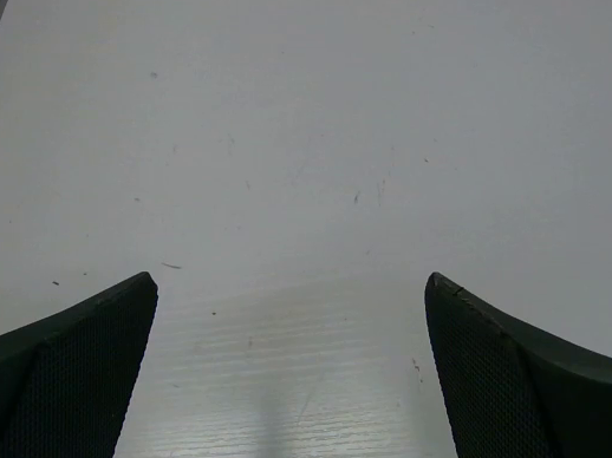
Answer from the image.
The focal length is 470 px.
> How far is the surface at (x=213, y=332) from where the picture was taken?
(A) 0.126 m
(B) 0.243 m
(B) 0.243 m
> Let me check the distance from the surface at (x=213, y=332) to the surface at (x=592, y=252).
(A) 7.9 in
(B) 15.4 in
(A) 7.9 in
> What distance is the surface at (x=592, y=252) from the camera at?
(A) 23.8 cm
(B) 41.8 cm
(A) 23.8 cm
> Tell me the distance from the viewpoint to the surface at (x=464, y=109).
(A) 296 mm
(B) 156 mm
(A) 296 mm
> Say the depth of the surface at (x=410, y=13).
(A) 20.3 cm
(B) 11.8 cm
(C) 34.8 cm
(C) 34.8 cm
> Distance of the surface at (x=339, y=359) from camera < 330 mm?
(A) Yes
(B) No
(A) Yes
